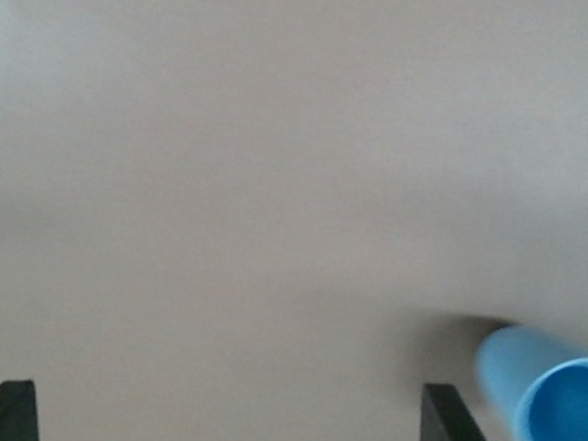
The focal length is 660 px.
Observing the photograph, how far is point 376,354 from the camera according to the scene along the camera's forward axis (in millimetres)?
507

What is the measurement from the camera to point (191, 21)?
0.45 metres

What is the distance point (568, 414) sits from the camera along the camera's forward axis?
0.47 metres

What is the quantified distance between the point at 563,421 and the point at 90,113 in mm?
397

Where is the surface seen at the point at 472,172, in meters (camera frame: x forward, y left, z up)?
(0.489, -0.132, 0.036)

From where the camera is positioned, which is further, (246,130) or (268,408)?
(268,408)

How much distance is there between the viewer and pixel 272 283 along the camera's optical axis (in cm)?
49.1

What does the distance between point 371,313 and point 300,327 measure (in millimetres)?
54

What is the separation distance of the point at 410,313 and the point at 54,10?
342 mm

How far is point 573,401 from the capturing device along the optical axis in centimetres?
47.3

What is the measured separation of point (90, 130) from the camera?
1.512 ft

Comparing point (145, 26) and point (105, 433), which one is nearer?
point (145, 26)

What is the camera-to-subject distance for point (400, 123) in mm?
478

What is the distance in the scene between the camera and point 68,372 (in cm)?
49.1

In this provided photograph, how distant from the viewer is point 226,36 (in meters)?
0.46

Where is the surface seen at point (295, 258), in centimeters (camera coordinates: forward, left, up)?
(48.9, -0.1, -2.8)

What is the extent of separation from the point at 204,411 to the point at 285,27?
0.961 ft

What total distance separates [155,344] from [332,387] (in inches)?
5.45

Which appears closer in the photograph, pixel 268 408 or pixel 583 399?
pixel 583 399

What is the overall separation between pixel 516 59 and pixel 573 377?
9.15 inches

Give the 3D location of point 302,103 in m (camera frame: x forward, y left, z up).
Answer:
(0.470, -0.006, 0.085)
